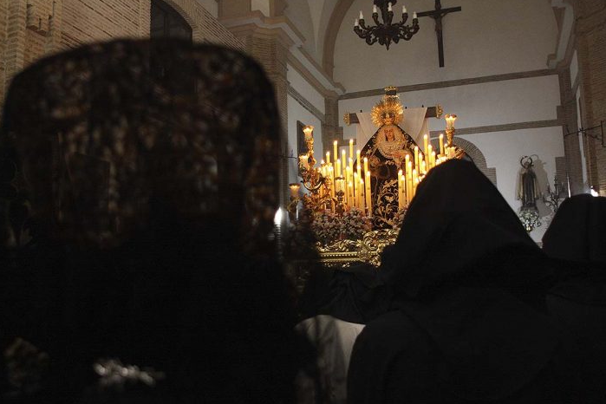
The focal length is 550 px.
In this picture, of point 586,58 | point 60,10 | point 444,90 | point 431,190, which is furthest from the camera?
point 444,90

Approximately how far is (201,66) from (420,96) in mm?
17776

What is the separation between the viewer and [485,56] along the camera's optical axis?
1752 cm

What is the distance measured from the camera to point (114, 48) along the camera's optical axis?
0.95m

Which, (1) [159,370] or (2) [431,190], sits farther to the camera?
(2) [431,190]

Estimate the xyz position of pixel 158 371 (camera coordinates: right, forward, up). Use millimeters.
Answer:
(-236, 888, -276)

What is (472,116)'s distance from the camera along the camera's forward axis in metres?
17.3

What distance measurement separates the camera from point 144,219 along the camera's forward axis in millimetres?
901

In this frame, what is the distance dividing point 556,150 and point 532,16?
432 centimetres

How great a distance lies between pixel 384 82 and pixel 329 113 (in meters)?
2.14

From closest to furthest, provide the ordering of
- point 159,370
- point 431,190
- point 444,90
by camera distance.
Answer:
point 159,370, point 431,190, point 444,90

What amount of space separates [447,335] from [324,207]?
598cm

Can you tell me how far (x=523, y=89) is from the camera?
1706 cm

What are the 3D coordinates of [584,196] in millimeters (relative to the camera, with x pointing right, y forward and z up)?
(1338, 2630, 27)

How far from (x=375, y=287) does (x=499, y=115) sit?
14.7 metres

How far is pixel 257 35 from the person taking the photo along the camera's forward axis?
43.8 ft

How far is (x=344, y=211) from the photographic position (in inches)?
285

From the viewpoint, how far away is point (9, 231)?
946mm

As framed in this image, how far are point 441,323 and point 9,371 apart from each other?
3.44 ft

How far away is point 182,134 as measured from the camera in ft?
3.00

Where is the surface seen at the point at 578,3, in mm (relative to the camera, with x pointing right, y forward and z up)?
(5990, 12059, 4305)

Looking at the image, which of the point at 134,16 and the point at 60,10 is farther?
the point at 134,16

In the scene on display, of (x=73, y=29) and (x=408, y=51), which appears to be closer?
(x=73, y=29)
